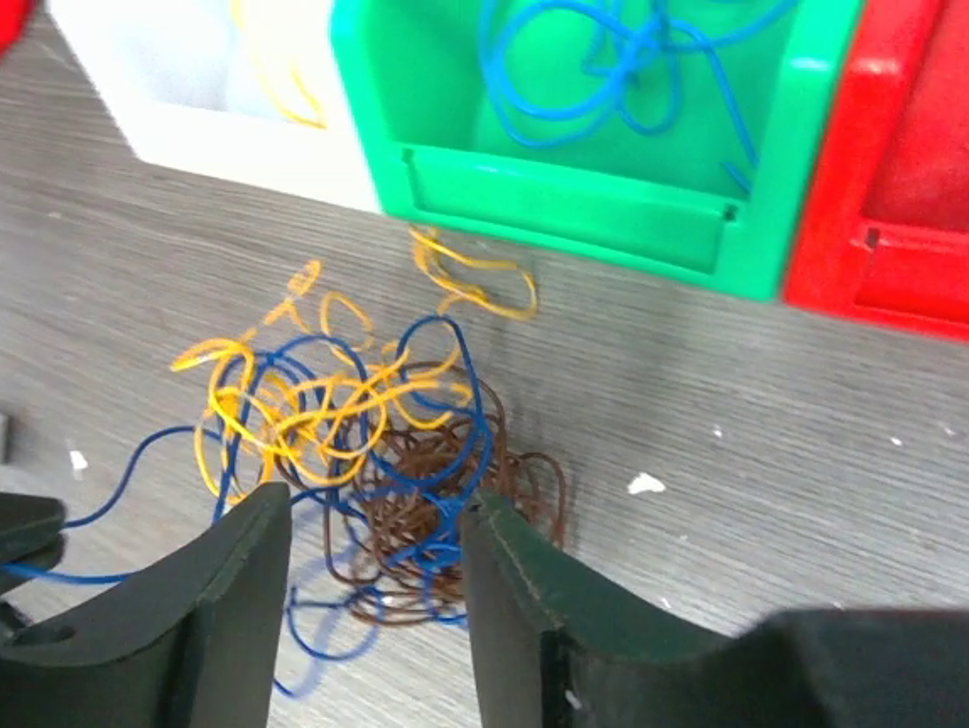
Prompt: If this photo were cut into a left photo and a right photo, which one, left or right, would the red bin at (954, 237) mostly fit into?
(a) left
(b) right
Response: b

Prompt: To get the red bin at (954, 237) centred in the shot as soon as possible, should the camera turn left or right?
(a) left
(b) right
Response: b

